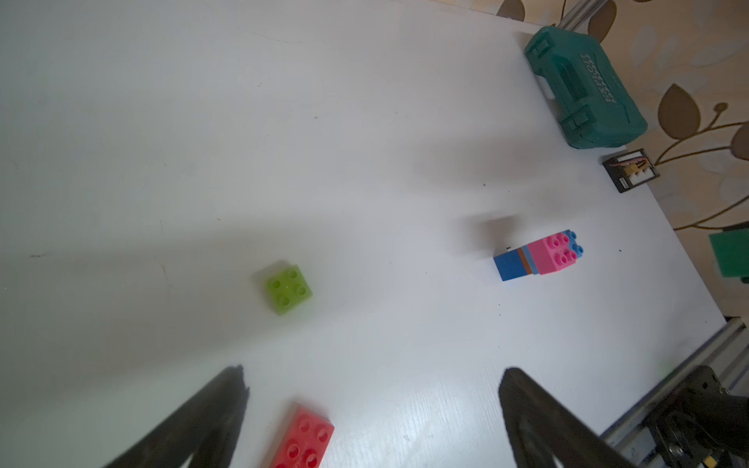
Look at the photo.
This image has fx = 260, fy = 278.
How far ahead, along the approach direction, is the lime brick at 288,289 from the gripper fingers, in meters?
0.121 meters.
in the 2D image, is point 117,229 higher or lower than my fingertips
Higher.
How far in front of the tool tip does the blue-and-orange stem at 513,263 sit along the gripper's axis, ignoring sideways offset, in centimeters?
20.3 centimeters.
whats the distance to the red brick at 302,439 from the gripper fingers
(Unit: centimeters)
15.6 centimeters.
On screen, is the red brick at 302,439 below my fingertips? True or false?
True.
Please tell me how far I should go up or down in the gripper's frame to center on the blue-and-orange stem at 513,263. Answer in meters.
Down: 0.086 meters.
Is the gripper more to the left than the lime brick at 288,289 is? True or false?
False.
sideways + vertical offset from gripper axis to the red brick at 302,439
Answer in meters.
Left: 0.055 meters and down: 0.137 meters.
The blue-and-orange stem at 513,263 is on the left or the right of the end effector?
Right.
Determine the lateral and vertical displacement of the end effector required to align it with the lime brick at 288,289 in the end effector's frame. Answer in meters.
Left: 0.074 meters and down: 0.057 meters.
